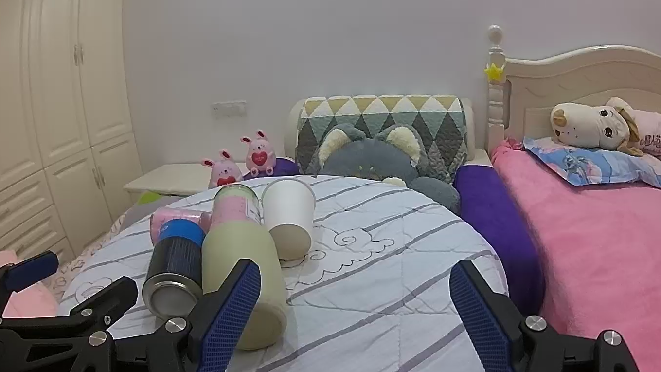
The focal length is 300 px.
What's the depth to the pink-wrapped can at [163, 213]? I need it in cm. approximately 31.8cm
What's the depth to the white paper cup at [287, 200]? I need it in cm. approximately 34.3cm
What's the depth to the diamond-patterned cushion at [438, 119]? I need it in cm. approximately 105.8cm
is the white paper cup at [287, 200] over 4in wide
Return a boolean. false
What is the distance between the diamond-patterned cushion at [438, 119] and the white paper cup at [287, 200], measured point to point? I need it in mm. approximately 856mm
